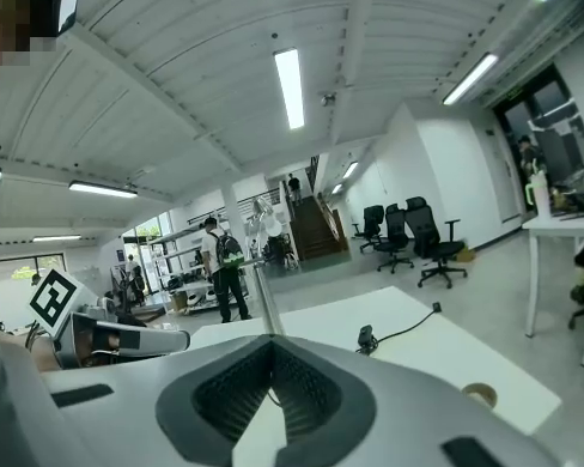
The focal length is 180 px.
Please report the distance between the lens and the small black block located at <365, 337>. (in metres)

The small black block located at <365, 337> appears at a camera distance of 0.34 m.

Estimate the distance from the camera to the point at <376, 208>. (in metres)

In camera coordinates, the point at <376, 208> has a depth of 4.30 m.

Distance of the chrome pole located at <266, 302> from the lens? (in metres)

The distance between the lens and the chrome pole located at <266, 302> is 0.34 m.

